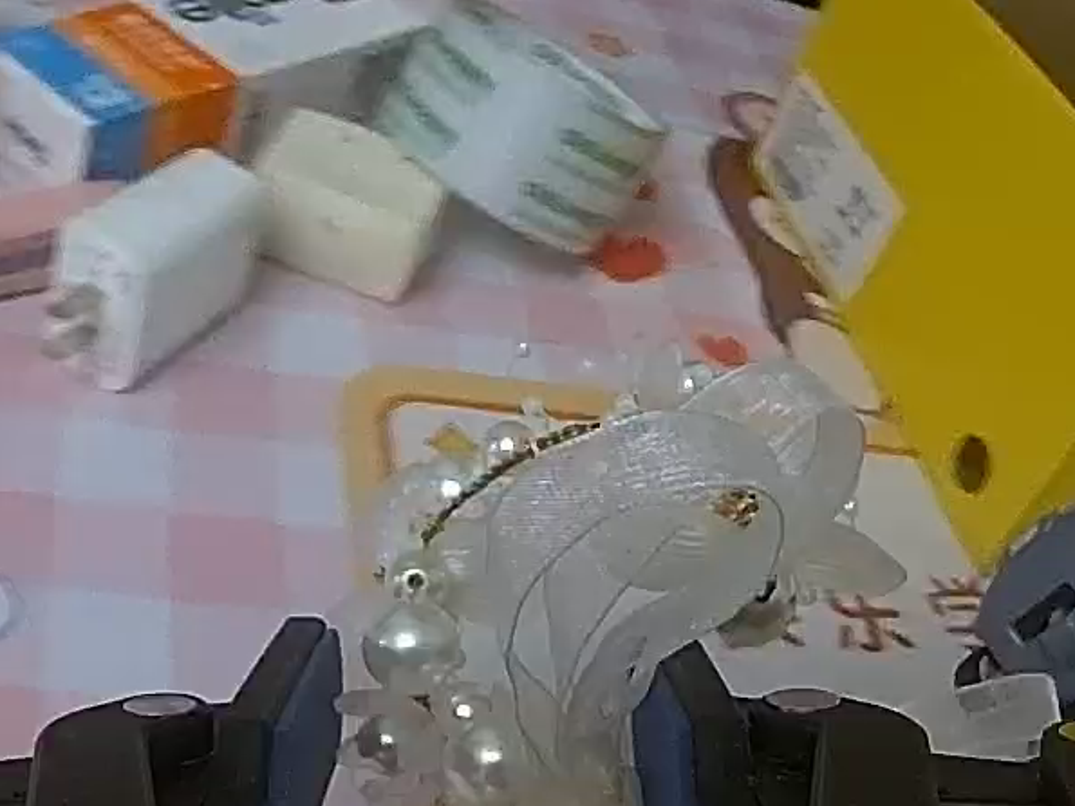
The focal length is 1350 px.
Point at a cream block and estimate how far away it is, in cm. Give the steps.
Pixel: (345, 201)
Edge pixels: (317, 279), (370, 130)
Size in the image = √((370 - 317)² + (279 - 130)²) = 158 px
Real size ≈ 4.8 cm
Distance from the camera = focal length × real size / size in the image = 1350 × 4.8 / 158 = 41.0 cm
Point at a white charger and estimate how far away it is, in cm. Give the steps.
Pixel: (156, 273)
Edge pixels: (46, 346), (261, 183)
Size in the image = √((261 - 46)² + (346 - 183)²) = 270 px
Real size ≈ 6.8 cm
Distance from the camera = focal length × real size / size in the image = 1350 × 6.8 / 270 = 34.0 cm
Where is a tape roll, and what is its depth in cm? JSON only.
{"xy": [526, 138], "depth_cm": 38.7}
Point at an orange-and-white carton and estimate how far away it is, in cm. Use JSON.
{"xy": [183, 74], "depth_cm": 37.6}
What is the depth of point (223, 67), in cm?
38.5
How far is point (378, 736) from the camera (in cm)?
14.0
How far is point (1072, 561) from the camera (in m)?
0.187
